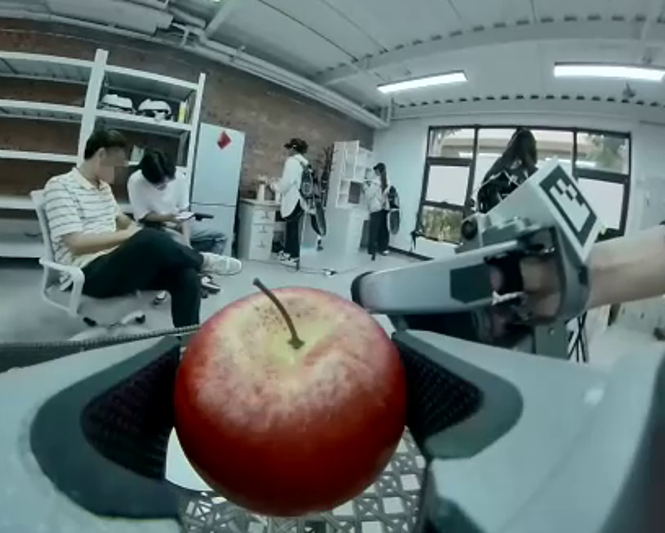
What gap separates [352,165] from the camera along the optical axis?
4.009 metres

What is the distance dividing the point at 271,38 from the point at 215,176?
77.82 inches

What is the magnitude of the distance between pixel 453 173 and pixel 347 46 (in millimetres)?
2951

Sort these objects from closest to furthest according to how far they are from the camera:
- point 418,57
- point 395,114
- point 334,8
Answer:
point 334,8, point 418,57, point 395,114

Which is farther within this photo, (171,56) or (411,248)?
(411,248)

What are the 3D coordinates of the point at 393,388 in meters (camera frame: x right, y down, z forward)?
(0.028, 0.056, 0.111)

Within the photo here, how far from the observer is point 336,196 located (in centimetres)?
414.0

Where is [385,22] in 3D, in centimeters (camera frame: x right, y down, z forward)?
(67.7, -247.1, 180.9)

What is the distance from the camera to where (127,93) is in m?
1.599

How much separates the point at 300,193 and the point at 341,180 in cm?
149.2

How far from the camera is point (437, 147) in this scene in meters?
4.249

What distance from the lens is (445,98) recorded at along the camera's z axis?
3.515 m

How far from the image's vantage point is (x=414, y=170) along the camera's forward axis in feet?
14.855

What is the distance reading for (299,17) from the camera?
177.8 centimetres

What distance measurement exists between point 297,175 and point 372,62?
1817mm

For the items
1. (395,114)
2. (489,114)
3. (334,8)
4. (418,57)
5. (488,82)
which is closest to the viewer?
(334,8)

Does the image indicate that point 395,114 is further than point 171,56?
Yes

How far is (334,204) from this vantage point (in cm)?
417.5

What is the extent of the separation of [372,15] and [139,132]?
2791mm

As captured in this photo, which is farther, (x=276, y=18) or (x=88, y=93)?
(x=276, y=18)

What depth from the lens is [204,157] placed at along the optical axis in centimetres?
202.5

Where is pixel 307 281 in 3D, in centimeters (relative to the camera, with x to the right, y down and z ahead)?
(-26.8, 16.2, 266.7)

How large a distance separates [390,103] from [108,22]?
14.613 ft
